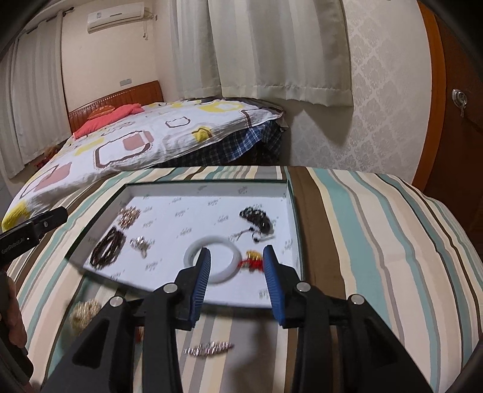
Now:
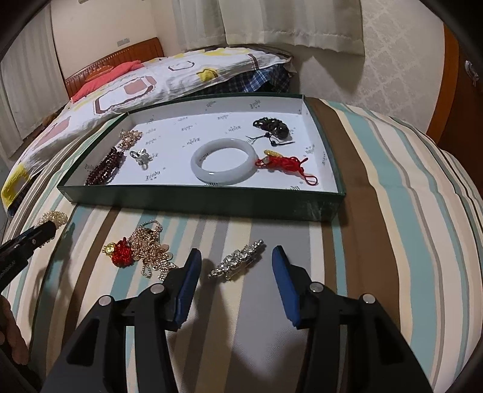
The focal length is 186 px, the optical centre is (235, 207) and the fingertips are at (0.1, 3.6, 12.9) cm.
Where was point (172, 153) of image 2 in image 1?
[167, 243]
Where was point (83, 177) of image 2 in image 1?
[87, 250]
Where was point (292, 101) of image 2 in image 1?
[277, 187]
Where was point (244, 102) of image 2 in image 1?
[233, 187]
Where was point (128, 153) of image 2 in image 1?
[127, 235]
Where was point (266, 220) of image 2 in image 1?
[244, 319]
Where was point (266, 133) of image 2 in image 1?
[250, 227]
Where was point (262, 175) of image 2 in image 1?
[244, 275]
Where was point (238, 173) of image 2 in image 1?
[223, 276]
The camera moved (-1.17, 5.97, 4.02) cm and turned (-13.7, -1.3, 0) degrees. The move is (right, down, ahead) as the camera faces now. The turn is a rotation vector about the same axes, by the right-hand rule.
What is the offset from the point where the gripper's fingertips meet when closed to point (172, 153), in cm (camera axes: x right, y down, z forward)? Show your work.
Same point in image 1: (167, 243)
Lens distortion: too large to triangulate
Depth by eye ≈ 22.1 cm
Right of the camera ≈ -8.1 cm
Down from the camera ≈ -6.9 cm
Offset = (right, down, depth) - fingertips = (-8.1, -6.9, 22.1) - (0.1, 3.6, 12.9) = (-8.2, -10.5, 9.2) cm
Between the fingers? no
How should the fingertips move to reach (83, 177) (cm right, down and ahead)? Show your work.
Same point in image 1: (87, 250)
Lens distortion: too large to triangulate
Depth by eye ≈ 21.2 cm
Right of the camera ≈ -23.6 cm
Down from the camera ≈ -4.7 cm
Offset = (right, down, depth) - fingertips = (-23.6, -4.7, 21.2) - (0.1, 3.6, 12.9) = (-23.7, -8.3, 8.3) cm
Between the fingers? no
